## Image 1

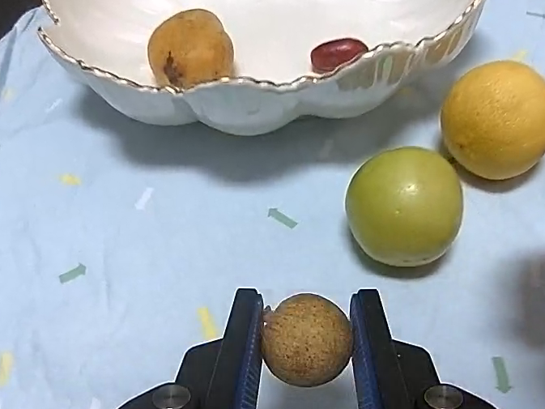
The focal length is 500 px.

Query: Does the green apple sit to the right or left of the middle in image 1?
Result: right
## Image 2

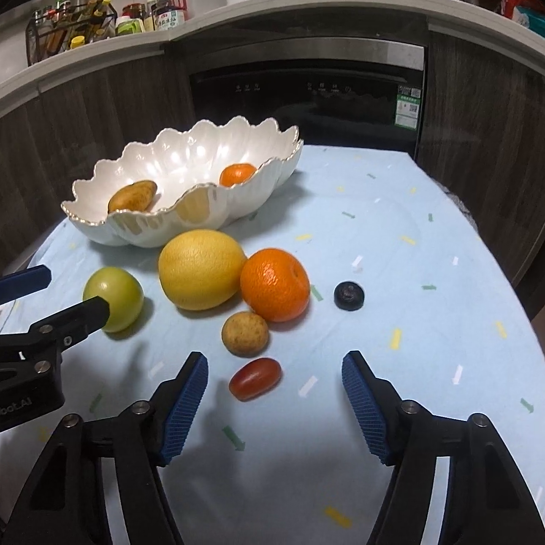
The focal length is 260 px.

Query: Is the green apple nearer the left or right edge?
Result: left
